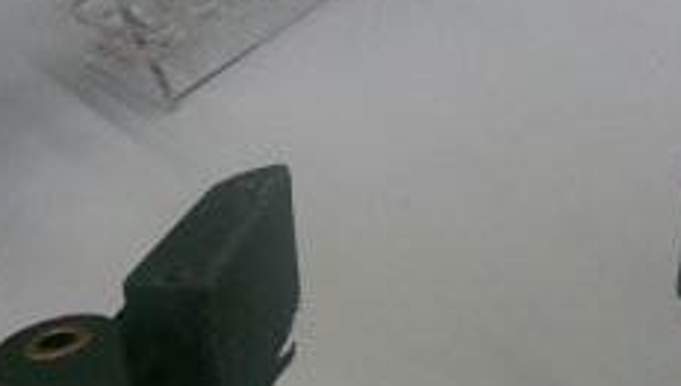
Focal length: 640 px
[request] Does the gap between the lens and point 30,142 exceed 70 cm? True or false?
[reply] False
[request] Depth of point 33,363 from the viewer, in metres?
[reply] 0.071 m
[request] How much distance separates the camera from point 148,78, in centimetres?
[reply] 30.6 cm
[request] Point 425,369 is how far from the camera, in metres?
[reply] 0.194 m
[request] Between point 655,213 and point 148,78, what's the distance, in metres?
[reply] 0.224 m
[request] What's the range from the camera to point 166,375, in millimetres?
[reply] 76 mm
